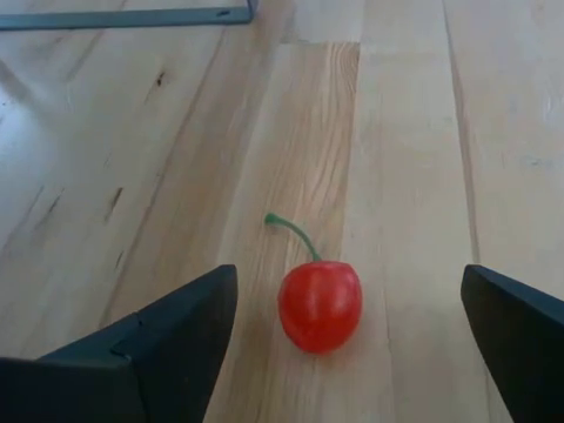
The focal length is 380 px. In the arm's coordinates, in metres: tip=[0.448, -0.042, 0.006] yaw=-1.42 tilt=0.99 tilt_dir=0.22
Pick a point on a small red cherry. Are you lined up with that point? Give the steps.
Small red cherry: pixel (320, 304)
Going straight down, the gripper lands at: (357, 281)
Offset right in the picture ≈ -0.010 m
Offset up in the picture ≈ -0.008 m
Picture right, in the arm's axes = (cos(yaw), sin(yaw)) = (cos(-1.42), sin(-1.42)) = (0.150, -0.989)
Picture up, in the arm's axes = (-sin(yaw), cos(yaw)) = (0.989, 0.150)
Move = offset right × picture right + offset up × picture up = -0.010 × (0.150, -0.989) + (-0.008) × (0.989, 0.150) = (-0.009, 0.009) m
Target = tip + move = (0.448, -0.042) + (-0.009, 0.009) = (0.439, -0.033) m
Length of the move = √((-0.009)² + 0.009²) = 0.013 m
Lined up (within 0.02 m)? 0.013 < 0.02, so yes
